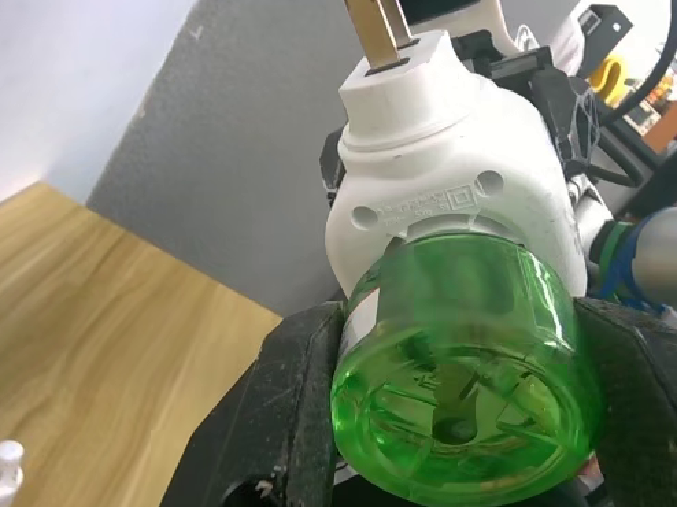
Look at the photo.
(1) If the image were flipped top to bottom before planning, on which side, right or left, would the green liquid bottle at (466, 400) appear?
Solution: right
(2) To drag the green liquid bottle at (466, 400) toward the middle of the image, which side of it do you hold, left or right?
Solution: left
